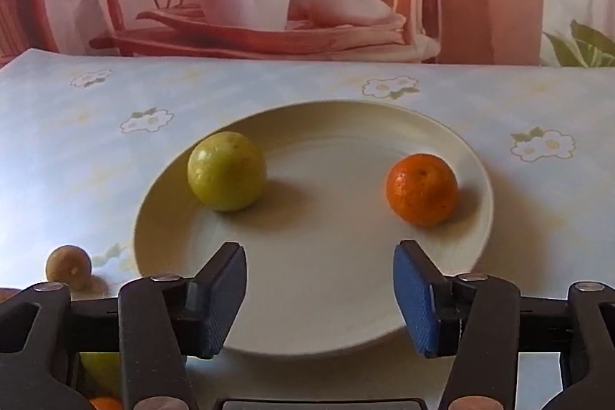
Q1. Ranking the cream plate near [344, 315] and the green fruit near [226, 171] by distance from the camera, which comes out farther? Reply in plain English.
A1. Looks like the green fruit.

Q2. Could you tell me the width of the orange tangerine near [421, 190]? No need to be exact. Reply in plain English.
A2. 4 centimetres

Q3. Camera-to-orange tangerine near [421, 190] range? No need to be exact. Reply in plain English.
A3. 27 centimetres.

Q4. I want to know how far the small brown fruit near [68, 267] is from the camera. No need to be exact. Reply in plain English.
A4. It's 27 centimetres away.

